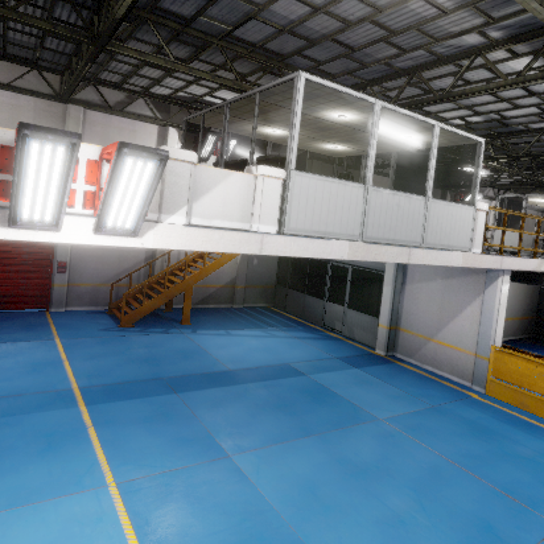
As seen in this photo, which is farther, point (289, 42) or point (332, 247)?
point (289, 42)

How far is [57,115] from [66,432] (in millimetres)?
12514

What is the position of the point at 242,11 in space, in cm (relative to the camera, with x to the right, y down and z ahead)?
(-68, -606, 942)

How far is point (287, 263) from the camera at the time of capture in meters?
22.7

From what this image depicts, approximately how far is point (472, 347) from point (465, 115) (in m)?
8.50

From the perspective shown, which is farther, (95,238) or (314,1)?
(314,1)

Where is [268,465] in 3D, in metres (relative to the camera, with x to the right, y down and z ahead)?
(-0.03, 3.49, 7.99)

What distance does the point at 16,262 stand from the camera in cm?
1636

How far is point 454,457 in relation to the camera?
8.84m

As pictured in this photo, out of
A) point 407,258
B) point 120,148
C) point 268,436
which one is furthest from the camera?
point 407,258

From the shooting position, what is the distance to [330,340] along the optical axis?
17015mm

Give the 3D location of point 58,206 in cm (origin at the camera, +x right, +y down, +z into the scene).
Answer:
(-275, -87, 558)

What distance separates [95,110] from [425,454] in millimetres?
16323

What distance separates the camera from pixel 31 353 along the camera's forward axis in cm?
1244

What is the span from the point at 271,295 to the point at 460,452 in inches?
561

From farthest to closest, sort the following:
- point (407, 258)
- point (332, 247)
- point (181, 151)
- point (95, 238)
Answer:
point (407, 258) > point (332, 247) > point (181, 151) > point (95, 238)

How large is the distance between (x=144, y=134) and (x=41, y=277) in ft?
23.1

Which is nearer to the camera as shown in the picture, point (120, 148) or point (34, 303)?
point (120, 148)

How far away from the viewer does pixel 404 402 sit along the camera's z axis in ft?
37.7

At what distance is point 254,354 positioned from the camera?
14.3 metres

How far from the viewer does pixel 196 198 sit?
6932mm

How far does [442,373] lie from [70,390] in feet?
35.9

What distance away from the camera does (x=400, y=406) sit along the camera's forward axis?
1119 cm
